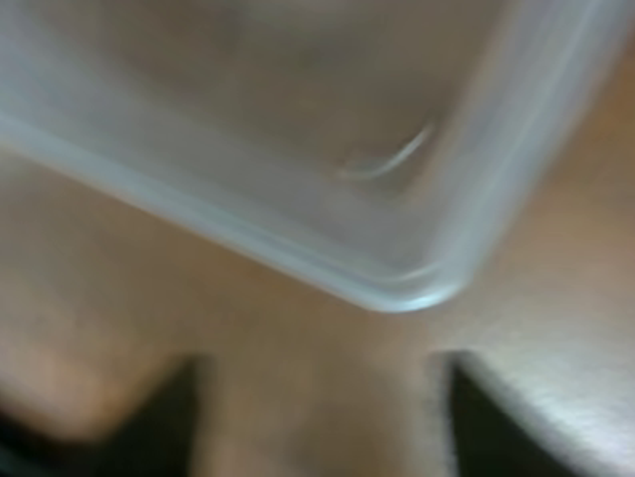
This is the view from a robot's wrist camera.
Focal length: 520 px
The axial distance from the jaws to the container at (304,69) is 0.19 m.
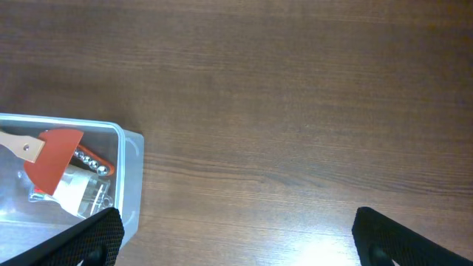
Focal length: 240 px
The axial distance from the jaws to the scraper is 0.24 m.
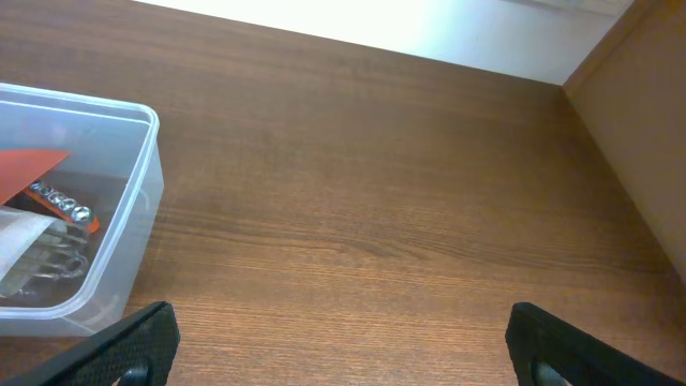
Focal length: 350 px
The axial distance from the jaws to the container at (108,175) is 0.26 m.
